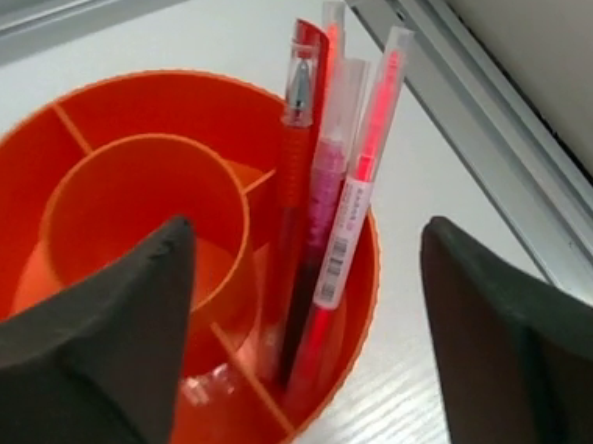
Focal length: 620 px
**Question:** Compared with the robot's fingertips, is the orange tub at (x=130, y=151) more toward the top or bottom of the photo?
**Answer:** top

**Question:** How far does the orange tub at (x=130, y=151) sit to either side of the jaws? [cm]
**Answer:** left 5.9 cm

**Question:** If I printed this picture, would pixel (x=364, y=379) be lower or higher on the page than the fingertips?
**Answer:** lower

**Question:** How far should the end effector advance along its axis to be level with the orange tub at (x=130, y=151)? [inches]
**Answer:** about 1.9 in

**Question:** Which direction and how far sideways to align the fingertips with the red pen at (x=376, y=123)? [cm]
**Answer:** right 2.3 cm

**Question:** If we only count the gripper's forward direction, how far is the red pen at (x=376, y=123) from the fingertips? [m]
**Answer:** about 0.060 m

